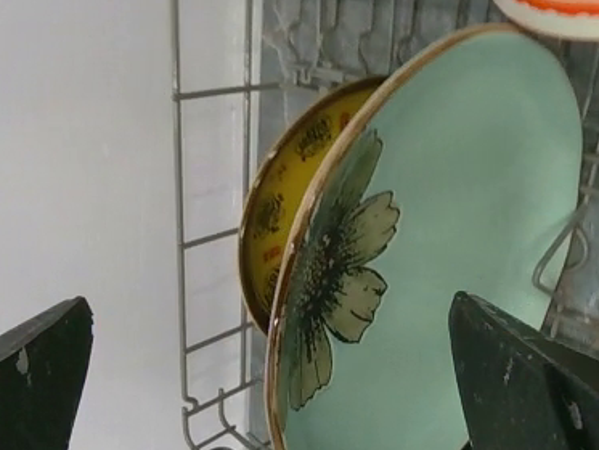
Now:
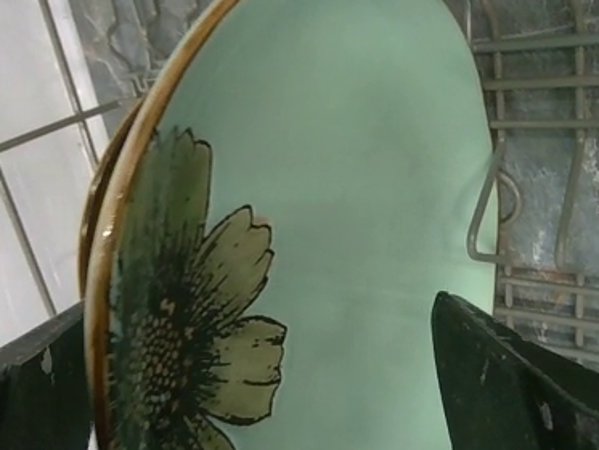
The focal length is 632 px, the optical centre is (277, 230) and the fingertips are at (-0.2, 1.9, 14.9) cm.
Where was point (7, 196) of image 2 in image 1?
[177, 136]
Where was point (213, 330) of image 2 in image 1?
[344, 268]
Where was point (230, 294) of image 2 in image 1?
[361, 248]
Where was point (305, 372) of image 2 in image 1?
[389, 323]
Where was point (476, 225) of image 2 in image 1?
[544, 262]
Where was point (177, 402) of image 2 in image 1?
[311, 305]
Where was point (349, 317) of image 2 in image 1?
[430, 298]
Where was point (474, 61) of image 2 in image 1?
[582, 135]
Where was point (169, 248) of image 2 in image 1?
[339, 203]
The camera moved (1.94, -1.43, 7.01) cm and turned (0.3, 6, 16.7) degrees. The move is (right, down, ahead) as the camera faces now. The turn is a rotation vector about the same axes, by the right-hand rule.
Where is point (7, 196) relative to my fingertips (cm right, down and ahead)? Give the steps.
In image 1: (177, 136)
Lens distortion: small
With the camera's turn undone = (177, 136) rotated by (-0.3, -6, -16.7) degrees = (86, 180)
Shift in x = 86 − 7 = 79 px
Pixels from centre = 86 − 277 = -191 px
Depth = (focal length × move right − pixels from centre × move ahead) ÷ shift = (632 × 1.94 − (-191) × 7.01) ÷ 79 = (1226.08 − (-1338.91)) ÷ 79 = 2564.99 ÷ 79 = 32.5 cm
Right of the camera = (x − centre x) × depth ÷ focal length = (7 − 277) × 32.5 ÷ 632 = -13.9 cm
Down from the camera = (y − centre y) × depth ÷ focal length = (196 − 230) × 32.5 ÷ 632 = -1.7 cm
Offset = (right, down, depth) − fingertips = (-13.9, -1.7, 32.5) − (-0.2, 1.9, 14.9) = (-13.7, -3.6, 17.6) cm
Between the fingers? no
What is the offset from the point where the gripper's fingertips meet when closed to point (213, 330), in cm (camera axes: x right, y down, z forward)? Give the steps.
In image 1: (344, 268)
Lens distortion: small
With the camera's turn undone = (344, 268) rotated by (-0.3, -6, -16.7) degrees = (287, 260)
Shift in x = 287 − 213 = 74 px
Pixels from centre = 287 − 277 = 10 px
Depth = (focal length × move right − pixels from centre × move ahead) ÷ shift = (632 × 1.94 − 10 × 7.01) ÷ 74 = (1226.08 − 70.1) ÷ 74 = 1155.98 ÷ 74 = 15.6 cm
Right of the camera = (x − centre x) × depth ÷ focal length = (213 − 277) × 15.6 ÷ 632 = -1.6 cm
Down from the camera = (y − centre y) × depth ÷ focal length = (330 − 230) × 15.6 ÷ 632 = 2.5 cm
Offset = (right, down, depth) − fingertips = (-1.6, 2.5, 15.6) − (-0.2, 1.9, 14.9) = (-1.4, 0.6, 0.7) cm
Between the fingers? yes
